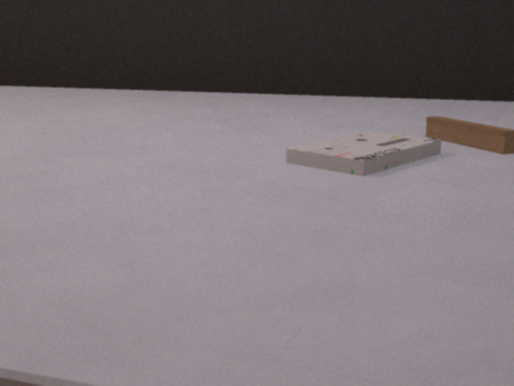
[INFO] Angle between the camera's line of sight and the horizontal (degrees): 14°
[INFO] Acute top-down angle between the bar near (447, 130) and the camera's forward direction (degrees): 26°
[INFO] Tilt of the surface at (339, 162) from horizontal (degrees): 90°
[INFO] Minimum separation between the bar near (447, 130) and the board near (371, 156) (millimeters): 42 millimetres
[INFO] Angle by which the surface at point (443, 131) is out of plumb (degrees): 0°
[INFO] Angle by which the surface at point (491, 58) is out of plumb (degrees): 0°
